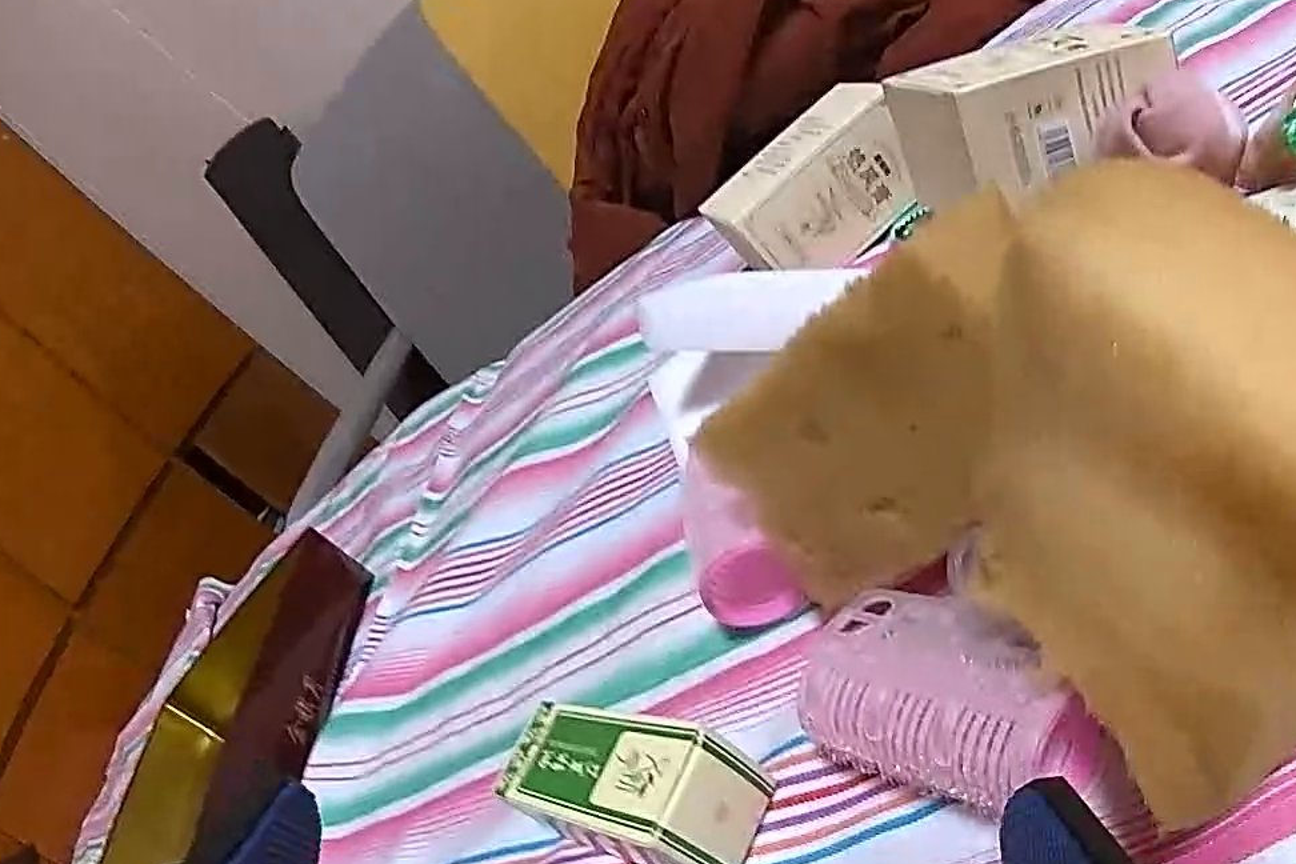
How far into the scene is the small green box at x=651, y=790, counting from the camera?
17.7 cm
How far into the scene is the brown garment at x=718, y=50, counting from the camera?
39.5 cm
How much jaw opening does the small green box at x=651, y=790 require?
3.3 cm
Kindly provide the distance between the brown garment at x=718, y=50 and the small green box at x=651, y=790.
39.2 cm
